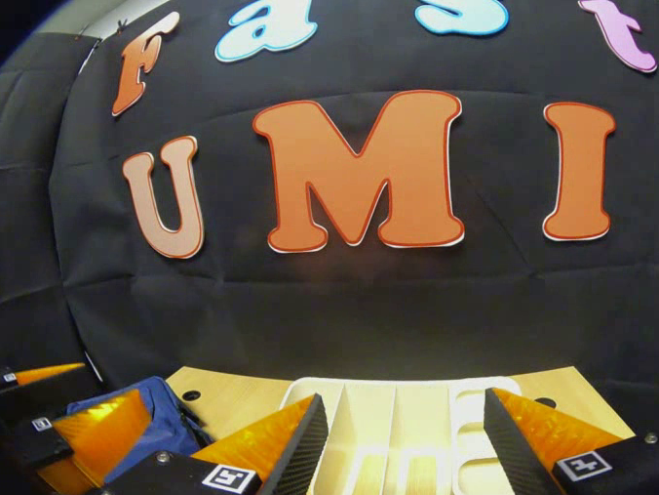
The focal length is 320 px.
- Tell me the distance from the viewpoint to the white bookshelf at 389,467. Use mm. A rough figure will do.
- Around 397 millimeters.
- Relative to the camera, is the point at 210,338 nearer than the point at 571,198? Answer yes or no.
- No.
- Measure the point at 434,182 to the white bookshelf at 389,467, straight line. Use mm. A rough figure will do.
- Around 548 millimeters.
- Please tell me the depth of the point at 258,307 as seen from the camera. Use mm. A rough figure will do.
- Around 645 millimeters.
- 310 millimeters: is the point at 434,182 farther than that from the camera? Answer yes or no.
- Yes.
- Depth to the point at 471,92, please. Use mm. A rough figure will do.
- Around 426 millimeters.
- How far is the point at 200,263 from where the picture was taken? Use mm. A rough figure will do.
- Around 652 millimeters.
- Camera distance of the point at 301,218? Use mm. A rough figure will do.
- Around 547 millimeters.
